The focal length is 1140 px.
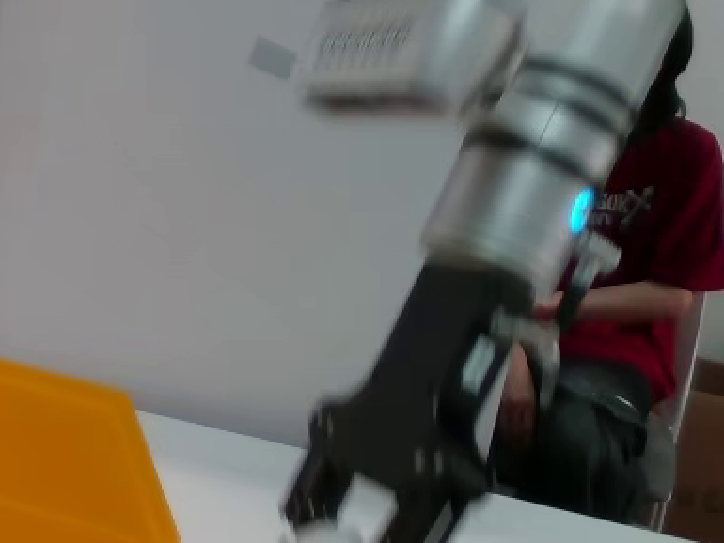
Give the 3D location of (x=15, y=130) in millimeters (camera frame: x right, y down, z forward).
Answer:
(-249, -102, 815)

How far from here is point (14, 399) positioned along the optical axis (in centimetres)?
48.5

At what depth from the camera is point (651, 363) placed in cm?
219.2

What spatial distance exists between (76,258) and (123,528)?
386mm

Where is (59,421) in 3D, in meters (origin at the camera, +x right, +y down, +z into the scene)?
(-0.129, 0.065, 0.482)

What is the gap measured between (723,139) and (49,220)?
94.22 inches

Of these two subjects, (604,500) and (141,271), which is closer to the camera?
(141,271)

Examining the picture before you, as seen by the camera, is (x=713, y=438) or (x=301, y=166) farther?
(x=713, y=438)

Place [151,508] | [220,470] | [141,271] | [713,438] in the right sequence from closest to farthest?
[151,508] → [220,470] → [141,271] → [713,438]

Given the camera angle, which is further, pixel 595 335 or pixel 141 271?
pixel 595 335

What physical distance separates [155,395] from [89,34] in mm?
265

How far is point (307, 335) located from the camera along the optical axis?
82.3 centimetres

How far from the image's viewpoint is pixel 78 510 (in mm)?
482

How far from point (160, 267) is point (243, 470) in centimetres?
17.2

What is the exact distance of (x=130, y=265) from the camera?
0.826m

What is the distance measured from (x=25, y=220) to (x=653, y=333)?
164.0cm

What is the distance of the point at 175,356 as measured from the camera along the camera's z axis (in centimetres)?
83.5

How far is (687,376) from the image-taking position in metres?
2.429

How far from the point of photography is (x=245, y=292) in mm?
821

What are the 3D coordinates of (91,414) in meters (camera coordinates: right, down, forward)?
(-0.115, 0.061, 0.479)

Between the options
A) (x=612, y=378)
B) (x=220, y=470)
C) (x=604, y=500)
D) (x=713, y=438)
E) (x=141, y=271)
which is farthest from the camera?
(x=713, y=438)

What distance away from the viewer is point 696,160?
2.245 metres

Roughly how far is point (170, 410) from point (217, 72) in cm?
25.0
